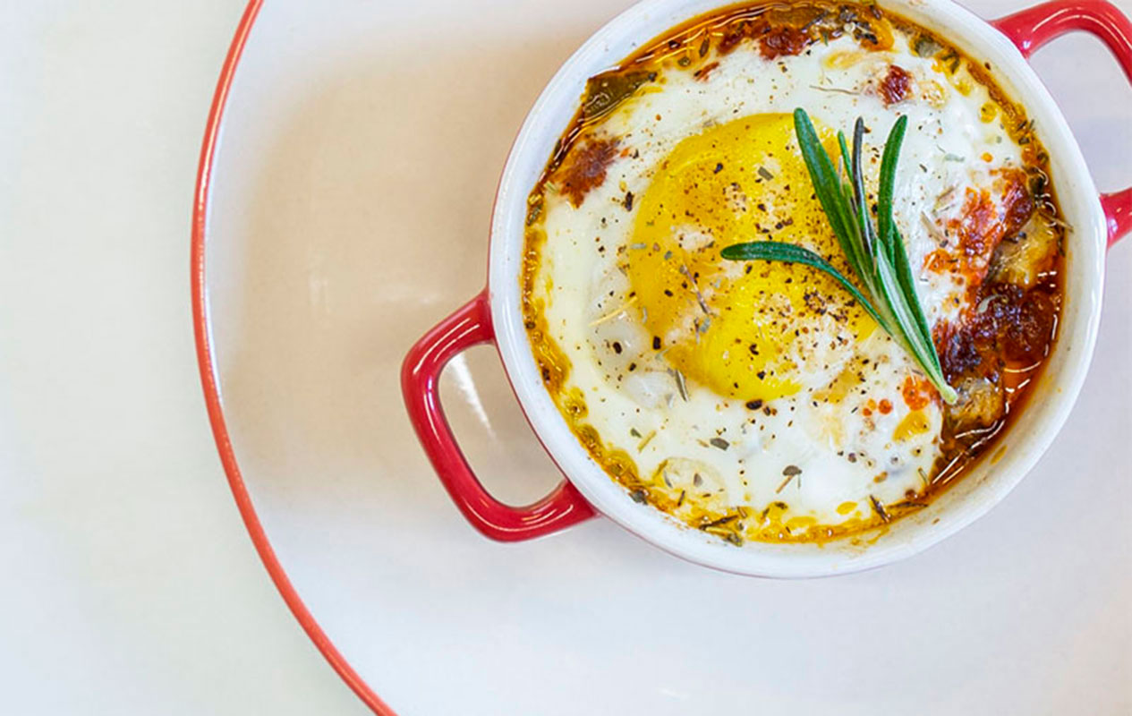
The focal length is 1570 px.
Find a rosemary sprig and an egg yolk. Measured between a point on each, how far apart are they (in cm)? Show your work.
Rosemary sprig: at (863, 242), depth ≈ 25.2 cm
Egg yolk: at (738, 296), depth ≈ 25.6 cm
Difference in the image plane ≈ 2.1 cm
Depth difference = 25.6 − 25.2 = 0.4 cm
Distance = √(difference in the image plane² + depth difference²) = √(2.1² + 0.4²) = 2.1 cm
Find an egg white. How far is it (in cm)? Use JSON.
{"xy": [795, 424], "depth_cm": 26.4}
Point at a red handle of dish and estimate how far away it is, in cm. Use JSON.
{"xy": [448, 448], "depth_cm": 25.7}
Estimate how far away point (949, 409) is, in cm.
27.1
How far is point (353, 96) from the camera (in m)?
0.284
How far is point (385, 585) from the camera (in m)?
0.288
